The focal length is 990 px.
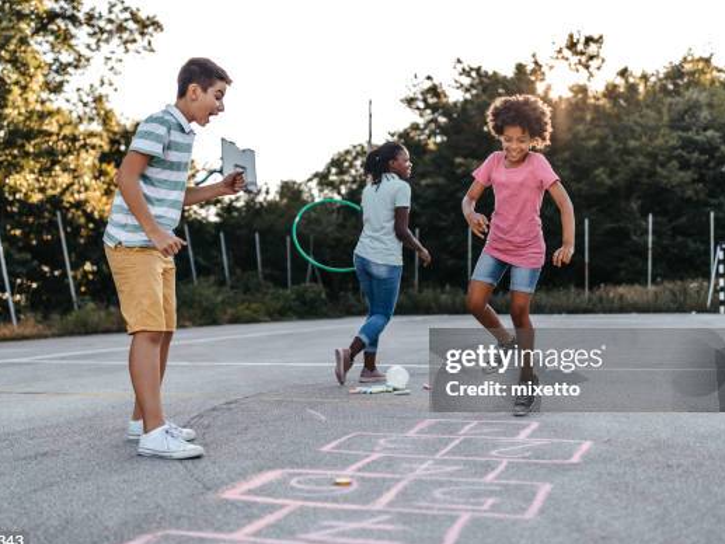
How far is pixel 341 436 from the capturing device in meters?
5.03

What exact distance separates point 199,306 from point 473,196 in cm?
1545

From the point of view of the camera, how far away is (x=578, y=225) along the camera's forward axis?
29.6 meters

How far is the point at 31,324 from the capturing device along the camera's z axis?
57.9 feet

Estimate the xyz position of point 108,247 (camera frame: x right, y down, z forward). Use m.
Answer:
(-1.21, -0.12, 4.69)

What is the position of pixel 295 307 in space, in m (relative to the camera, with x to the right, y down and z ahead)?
(-1.65, 0.88, 24.23)

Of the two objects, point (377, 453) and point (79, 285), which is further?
point (79, 285)

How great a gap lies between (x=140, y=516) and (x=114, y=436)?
1845 millimetres

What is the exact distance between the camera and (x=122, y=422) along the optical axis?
226 inches

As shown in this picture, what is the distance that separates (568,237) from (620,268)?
22841 mm

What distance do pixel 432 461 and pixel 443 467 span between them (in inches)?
5.1

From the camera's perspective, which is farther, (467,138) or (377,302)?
(467,138)

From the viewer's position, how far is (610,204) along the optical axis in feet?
98.7

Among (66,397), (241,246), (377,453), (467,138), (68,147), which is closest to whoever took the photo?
(377,453)

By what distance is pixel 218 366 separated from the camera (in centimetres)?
930

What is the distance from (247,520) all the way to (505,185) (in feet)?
11.1

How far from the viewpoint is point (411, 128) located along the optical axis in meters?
36.5

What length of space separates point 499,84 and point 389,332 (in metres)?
21.2

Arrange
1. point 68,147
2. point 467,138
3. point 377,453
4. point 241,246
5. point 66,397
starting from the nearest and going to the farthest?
point 377,453
point 66,397
point 68,147
point 241,246
point 467,138

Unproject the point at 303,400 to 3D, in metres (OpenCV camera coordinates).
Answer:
(-0.39, 0.85, 6.53)

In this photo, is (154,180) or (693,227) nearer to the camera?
(154,180)

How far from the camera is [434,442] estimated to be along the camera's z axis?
15.8ft

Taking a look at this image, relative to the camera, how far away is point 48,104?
23.7 metres
